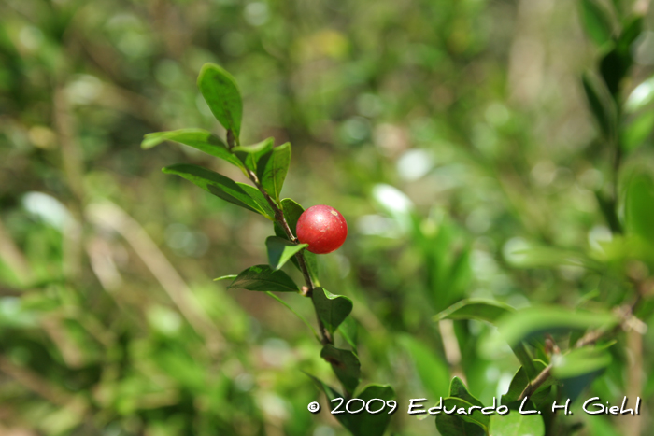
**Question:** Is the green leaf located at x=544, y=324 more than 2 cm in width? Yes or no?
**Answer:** No

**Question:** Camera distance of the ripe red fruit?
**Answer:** 9.8 cm from the camera.

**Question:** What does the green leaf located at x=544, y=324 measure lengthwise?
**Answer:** Around 2.1 cm long.

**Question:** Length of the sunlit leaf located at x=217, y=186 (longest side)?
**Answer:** About 2.1 cm, I think.

